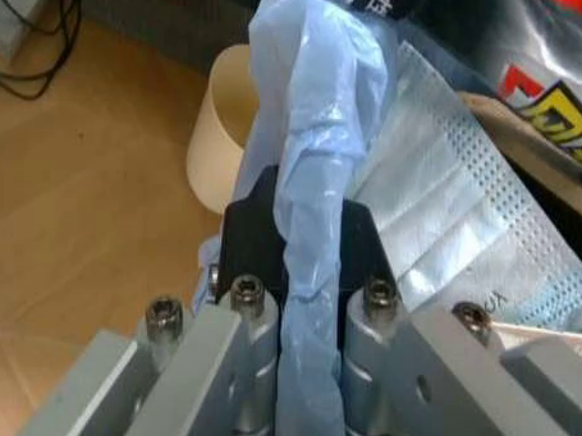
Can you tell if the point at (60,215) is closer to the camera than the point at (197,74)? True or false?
True.
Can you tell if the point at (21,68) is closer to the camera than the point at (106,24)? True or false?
True.
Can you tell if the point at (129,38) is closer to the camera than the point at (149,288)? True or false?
False.
